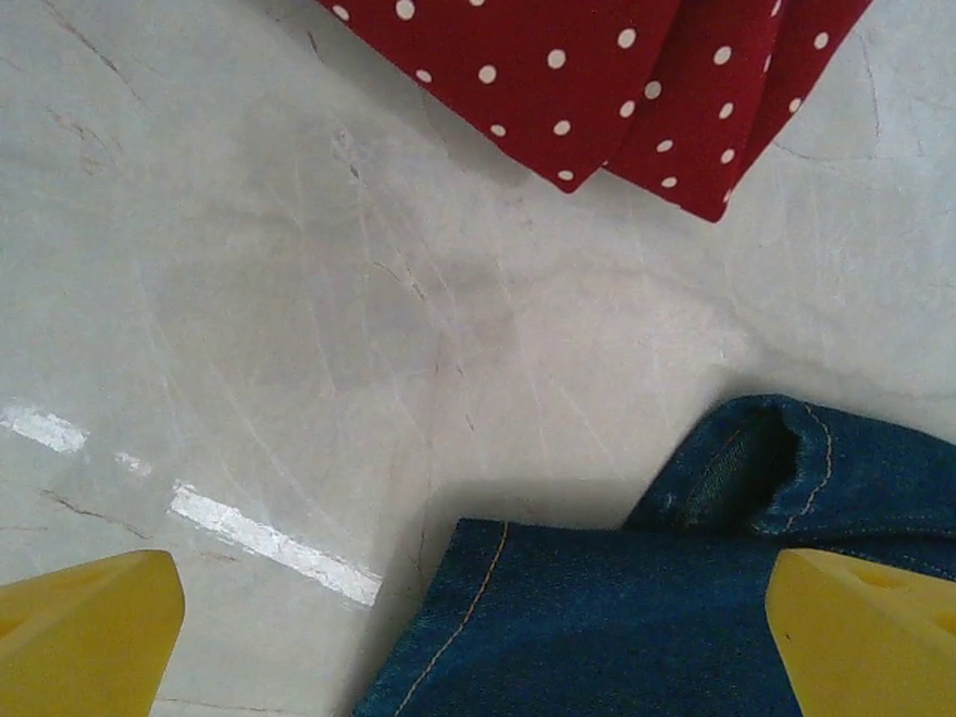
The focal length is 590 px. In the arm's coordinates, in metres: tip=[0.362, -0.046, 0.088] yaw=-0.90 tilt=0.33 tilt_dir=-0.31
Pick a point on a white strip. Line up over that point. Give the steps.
White strip: pixel (260, 538)
Going straight down, the gripper lands at: (400, 425)
Offset right in the picture ≈ -0.039 m
Offset up in the picture ≈ -0.029 m
Picture right, in the arm's axes = (cos(yaw), sin(yaw)) = (cos(-0.90), sin(-0.90)) = (0.622, -0.783)
Picture up, in the arm's axes = (-sin(yaw), cos(yaw)) = (0.783, 0.622)
Move = offset right × picture right + offset up × picture up = -0.039 × (0.622, -0.783) + (-0.029) × (0.783, 0.622) = (-0.047, 0.012) m
Target = tip + move = (0.362, -0.046) + (-0.047, 0.012) = (0.315, -0.034) m
Distance to move = √((-0.047)² + 0.012²) = 0.049 m
Lined up before moving (within 0.02 m)? 0.049 ≥ 0.02, so no
